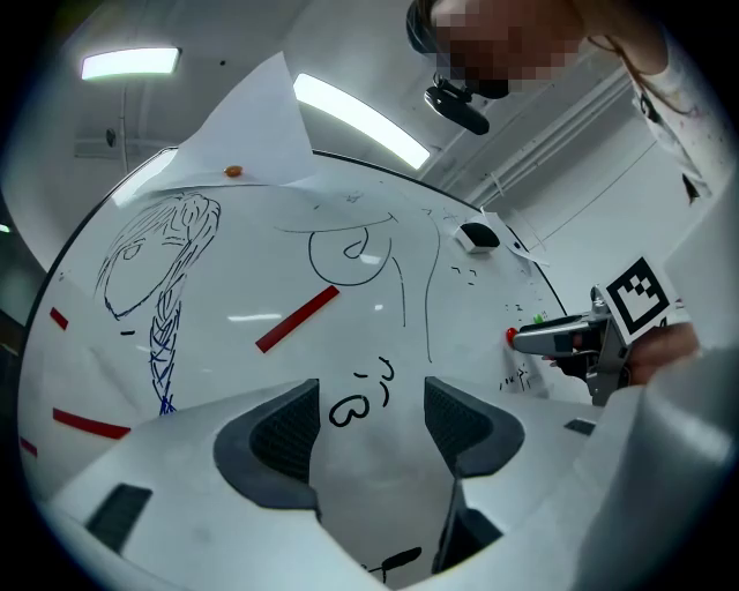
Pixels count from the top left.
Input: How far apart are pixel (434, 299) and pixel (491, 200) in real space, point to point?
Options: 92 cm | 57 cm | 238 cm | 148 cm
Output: 238 cm
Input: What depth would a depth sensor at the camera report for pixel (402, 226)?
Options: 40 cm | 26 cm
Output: 26 cm
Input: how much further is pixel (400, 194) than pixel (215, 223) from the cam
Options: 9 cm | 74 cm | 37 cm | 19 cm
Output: 19 cm
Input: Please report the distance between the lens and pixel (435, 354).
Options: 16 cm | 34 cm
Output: 16 cm
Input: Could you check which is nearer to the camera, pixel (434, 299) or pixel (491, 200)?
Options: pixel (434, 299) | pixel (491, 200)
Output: pixel (434, 299)
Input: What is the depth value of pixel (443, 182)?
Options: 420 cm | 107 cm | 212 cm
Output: 212 cm
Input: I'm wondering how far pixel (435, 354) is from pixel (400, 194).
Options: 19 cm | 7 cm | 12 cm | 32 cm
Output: 32 cm
